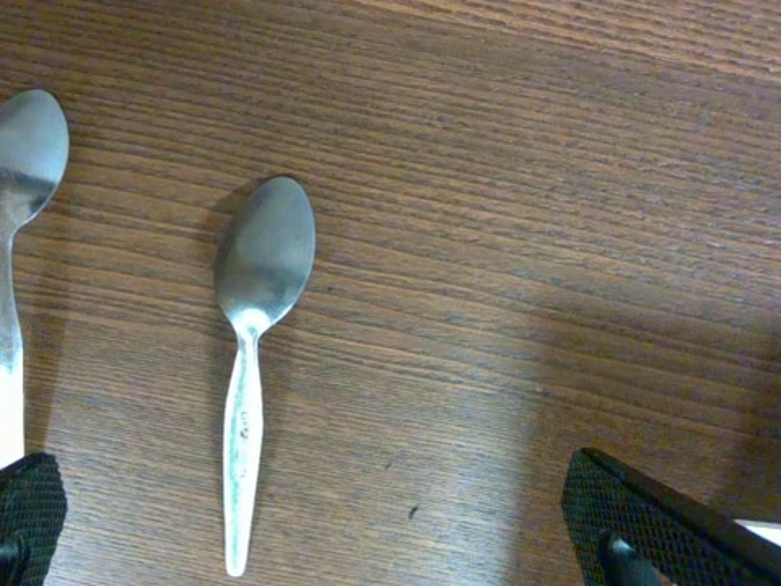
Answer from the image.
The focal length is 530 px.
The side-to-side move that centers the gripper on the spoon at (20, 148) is 8.3 centimetres left.
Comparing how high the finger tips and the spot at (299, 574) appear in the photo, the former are higher.
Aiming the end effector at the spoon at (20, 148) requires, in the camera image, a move up.
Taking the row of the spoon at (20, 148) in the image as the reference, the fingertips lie below it.
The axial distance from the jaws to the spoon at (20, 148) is 7.9 centimetres.
